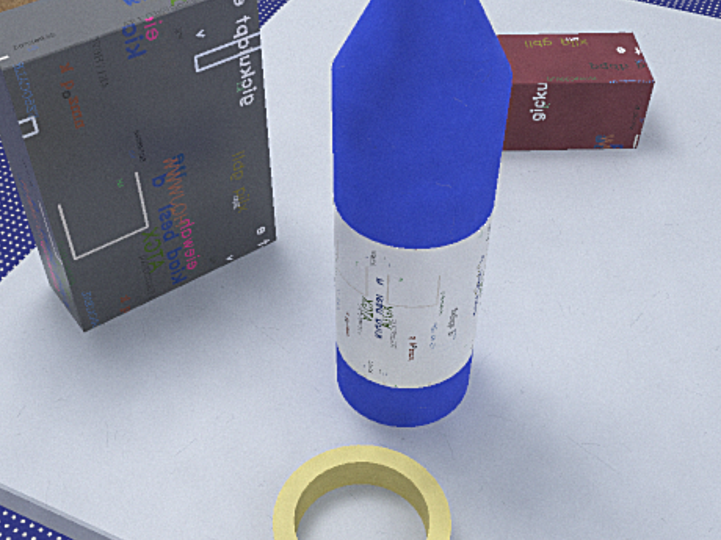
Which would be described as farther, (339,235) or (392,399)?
(392,399)

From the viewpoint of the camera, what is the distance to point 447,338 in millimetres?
545

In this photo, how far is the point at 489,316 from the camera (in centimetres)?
66.5

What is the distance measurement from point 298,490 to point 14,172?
10.77 inches

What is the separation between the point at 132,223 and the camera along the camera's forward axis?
62.1 cm

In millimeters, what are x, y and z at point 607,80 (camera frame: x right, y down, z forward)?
(195, -150, 758)

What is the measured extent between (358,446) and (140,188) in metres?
0.218

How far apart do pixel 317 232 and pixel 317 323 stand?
95 mm

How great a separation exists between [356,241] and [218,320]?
0.194 metres

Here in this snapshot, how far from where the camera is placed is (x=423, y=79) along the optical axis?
16.83 inches

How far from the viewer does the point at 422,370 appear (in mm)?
557

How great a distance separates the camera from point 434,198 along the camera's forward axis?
464mm

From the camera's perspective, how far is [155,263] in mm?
655

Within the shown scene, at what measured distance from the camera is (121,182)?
59.6cm

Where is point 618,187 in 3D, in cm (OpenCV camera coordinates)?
(20.8, -6.7, 76.8)
